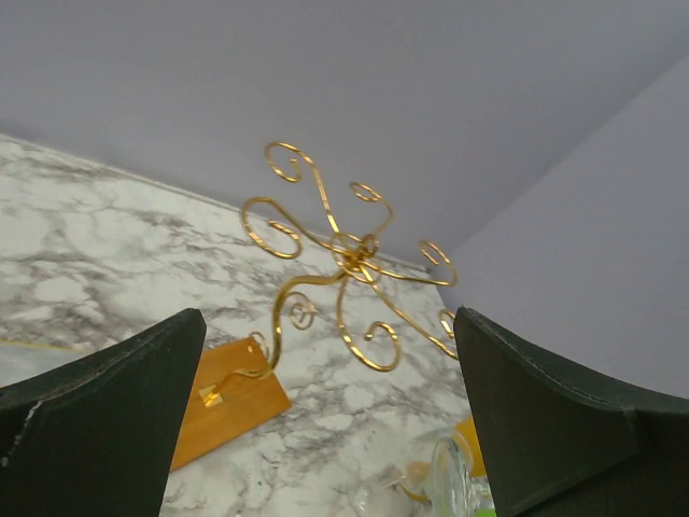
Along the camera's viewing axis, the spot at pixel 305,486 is 558mm out.
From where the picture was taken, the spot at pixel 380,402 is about 741mm away.
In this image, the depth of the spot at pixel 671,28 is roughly 760mm.
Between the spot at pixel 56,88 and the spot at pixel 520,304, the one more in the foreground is the spot at pixel 56,88.
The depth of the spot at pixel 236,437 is 542mm.
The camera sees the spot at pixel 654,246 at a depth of 787mm.
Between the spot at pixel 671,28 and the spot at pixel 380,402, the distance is 855mm.
